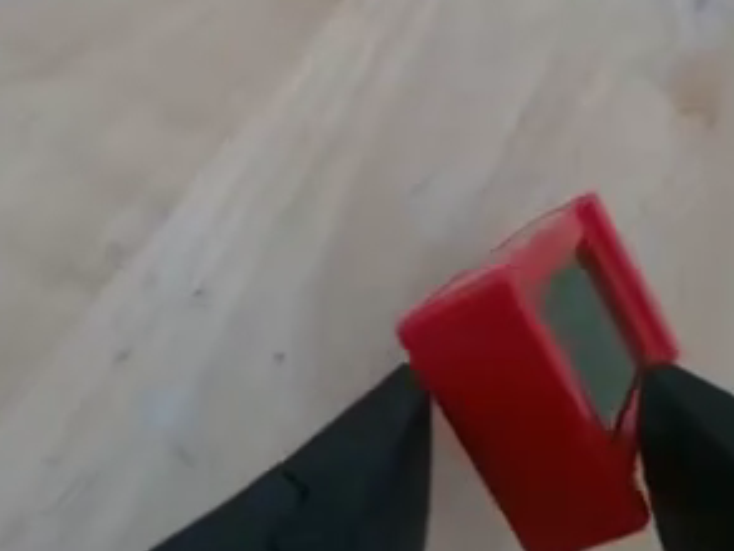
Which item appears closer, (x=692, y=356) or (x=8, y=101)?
(x=8, y=101)

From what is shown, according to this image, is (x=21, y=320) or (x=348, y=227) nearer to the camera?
(x=21, y=320)

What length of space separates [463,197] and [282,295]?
0.044 meters

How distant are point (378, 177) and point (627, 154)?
6.4 centimetres

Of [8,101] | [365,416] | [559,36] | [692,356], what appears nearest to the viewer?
[365,416]

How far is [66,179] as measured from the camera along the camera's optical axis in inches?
5.23

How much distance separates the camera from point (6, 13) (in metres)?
0.144

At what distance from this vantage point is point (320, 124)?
0.510 ft

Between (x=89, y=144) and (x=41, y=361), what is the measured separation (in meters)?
0.038

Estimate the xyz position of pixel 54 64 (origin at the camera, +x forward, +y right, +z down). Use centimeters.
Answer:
(14.2, -5.2, -3.6)

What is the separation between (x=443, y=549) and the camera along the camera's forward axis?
0.405ft

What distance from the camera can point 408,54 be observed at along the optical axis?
17.3 centimetres

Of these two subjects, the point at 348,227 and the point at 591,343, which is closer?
the point at 591,343

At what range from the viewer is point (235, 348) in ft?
0.421

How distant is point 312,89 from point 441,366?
0.269 ft

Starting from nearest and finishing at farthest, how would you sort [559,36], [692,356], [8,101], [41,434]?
[41,434] < [8,101] < [692,356] < [559,36]

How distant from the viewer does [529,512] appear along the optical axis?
95 millimetres

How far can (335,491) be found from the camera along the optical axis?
7.1 centimetres

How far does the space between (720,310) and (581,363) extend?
8.6 centimetres

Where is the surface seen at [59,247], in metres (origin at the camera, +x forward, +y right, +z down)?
(0.127, -0.046, -0.004)

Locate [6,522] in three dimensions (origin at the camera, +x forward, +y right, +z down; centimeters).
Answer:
(10.8, -4.5, 3.1)

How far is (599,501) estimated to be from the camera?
0.305 feet
